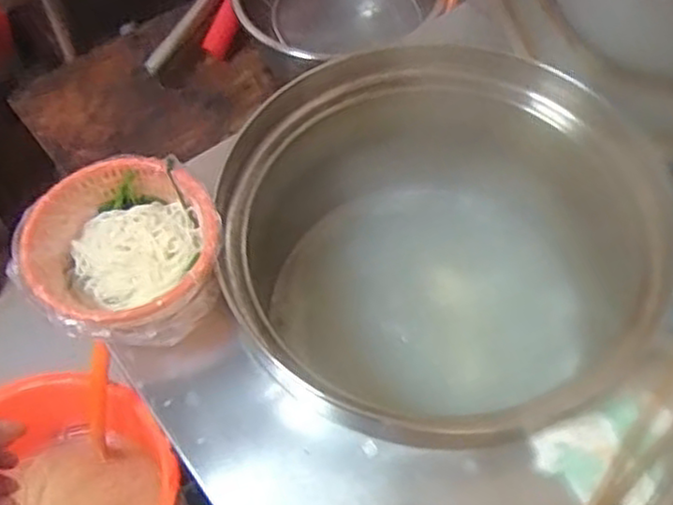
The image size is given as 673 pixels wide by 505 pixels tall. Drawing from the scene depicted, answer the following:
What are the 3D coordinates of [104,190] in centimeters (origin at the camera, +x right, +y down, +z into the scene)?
(-24.5, -6.5, 79.0)

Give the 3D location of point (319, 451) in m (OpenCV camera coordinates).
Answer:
(-0.015, 0.182, 0.672)

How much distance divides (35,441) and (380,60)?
95.8 centimetres

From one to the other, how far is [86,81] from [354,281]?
52.2 cm

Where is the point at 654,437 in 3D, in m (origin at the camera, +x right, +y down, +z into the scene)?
(0.282, 0.163, 0.641)

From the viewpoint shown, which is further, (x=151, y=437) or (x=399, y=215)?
(x=151, y=437)

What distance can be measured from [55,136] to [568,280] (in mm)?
771

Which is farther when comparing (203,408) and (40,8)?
(40,8)

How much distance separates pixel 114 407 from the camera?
1213 mm

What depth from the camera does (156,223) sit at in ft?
2.526

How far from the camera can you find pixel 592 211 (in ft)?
3.034

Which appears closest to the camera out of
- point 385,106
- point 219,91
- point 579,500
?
point 579,500

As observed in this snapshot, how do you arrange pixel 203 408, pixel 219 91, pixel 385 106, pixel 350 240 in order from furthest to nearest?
pixel 219 91 → pixel 350 240 → pixel 385 106 → pixel 203 408

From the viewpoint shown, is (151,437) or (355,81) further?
(151,437)

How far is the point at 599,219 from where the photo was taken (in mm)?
922

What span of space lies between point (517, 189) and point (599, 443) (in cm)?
39.9

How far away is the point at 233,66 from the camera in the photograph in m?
1.128

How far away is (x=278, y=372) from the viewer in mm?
720

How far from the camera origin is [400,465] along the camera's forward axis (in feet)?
2.179

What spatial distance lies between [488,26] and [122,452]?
99.2 cm

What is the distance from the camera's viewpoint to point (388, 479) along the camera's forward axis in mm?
658

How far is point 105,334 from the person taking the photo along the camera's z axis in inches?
26.96

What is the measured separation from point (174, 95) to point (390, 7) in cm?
35.2
